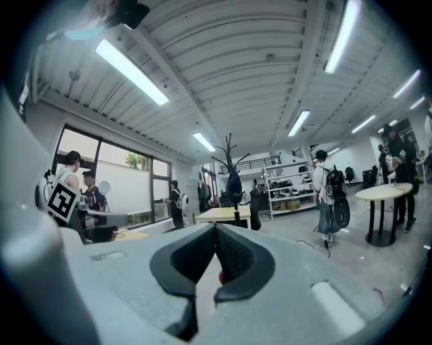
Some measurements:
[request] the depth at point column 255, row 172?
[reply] 5.19 meters
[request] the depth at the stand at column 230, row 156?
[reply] 1.00 meters
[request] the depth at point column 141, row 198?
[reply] 2.59 meters
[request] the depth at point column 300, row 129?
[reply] 2.31 meters
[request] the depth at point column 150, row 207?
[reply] 2.78 meters
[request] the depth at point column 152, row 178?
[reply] 3.05 meters
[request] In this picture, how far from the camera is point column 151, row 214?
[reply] 2.74 meters
